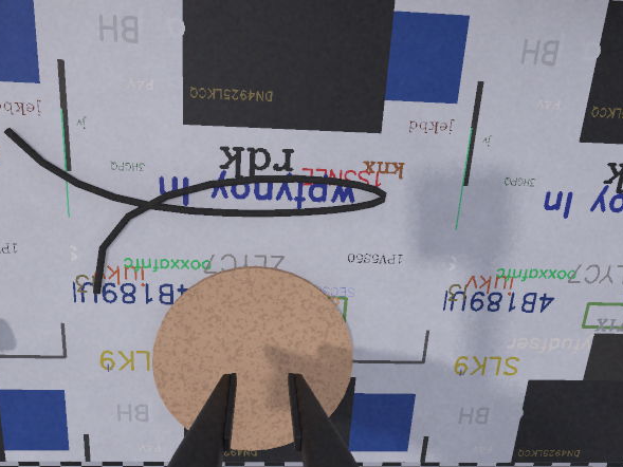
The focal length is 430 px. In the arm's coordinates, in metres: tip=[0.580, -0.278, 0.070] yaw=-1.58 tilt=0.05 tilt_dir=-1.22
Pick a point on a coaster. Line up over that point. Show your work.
Coaster: pixel (255, 344)
Where the gripper would land: (258, 335)
Gap right in the picture: about -0.001 m
Gap up in the picture: about -0.005 m
Picture right, in the arm's axes = (cos(yaw), sin(yaw)) = (cos(-1.58), sin(-1.58)) = (-0.009, -1.000)
Picture up, in the arm's axes = (-sin(yaw), cos(yaw)) = (1.000, -0.009)
Move = gap right * picture right + gap up * picture up = -0.001 * (-0.009, -1.000) + (-0.005) * (1.000, -0.009) = (-0.005, 0.001) m
New position = tip + move = (0.580, -0.278) + (-0.005, 0.001) = (0.575, -0.277) m
Distance to move = sqrt((-0.005)^2 + 0.001^2) = 0.005 m
Lined up before the move (within 0.02 m)? 0.005 < 0.02, so yes
